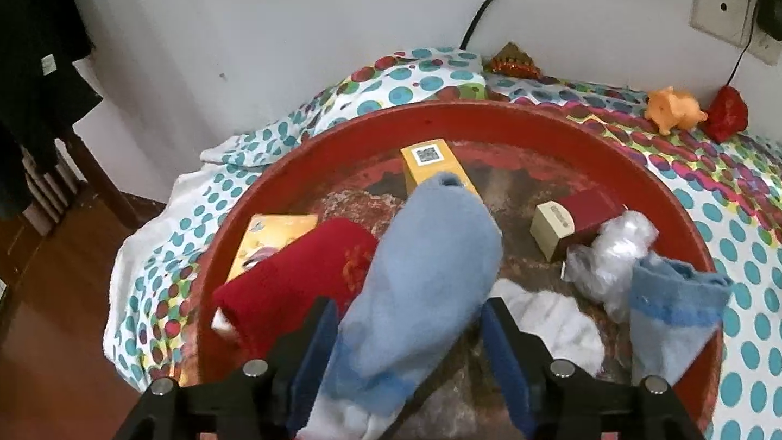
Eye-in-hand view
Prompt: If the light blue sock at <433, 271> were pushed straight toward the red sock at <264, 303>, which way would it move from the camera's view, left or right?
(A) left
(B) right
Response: (A) left

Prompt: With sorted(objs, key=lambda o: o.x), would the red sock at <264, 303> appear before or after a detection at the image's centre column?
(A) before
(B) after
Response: (A) before

